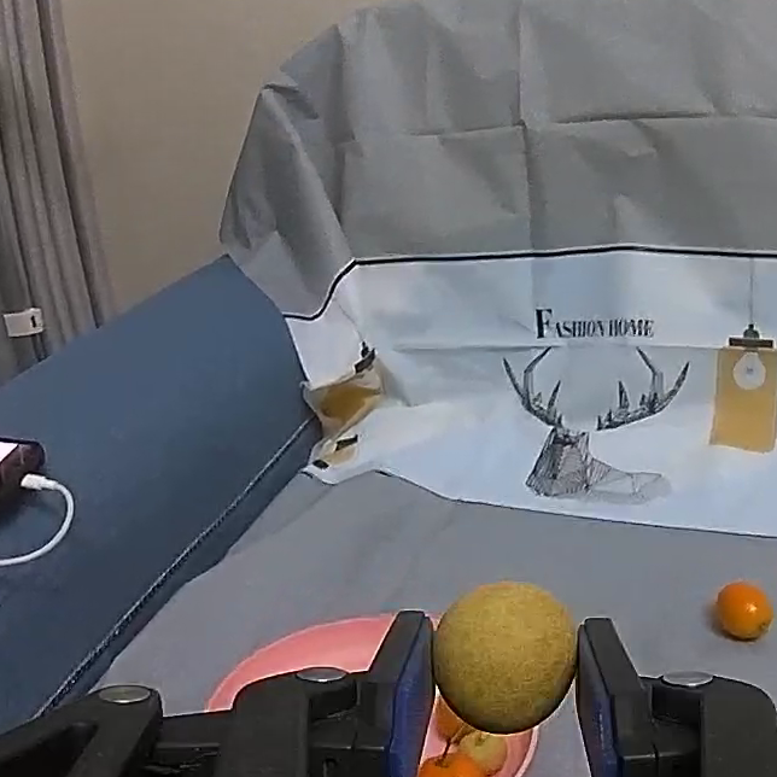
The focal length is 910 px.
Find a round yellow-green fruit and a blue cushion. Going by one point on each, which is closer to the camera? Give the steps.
Round yellow-green fruit: pixel (504, 638), depth ~ 13.4 cm
Blue cushion: pixel (176, 420), depth ~ 66.9 cm
Compare the depths: 13.4 < 66.9
Closer to the camera: round yellow-green fruit
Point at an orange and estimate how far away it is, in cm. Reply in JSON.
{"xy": [746, 617], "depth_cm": 58.1}
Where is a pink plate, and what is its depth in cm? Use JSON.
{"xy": [344, 643], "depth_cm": 57.9}
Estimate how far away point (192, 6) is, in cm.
104.7
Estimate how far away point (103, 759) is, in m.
0.076
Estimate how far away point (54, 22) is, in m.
1.066
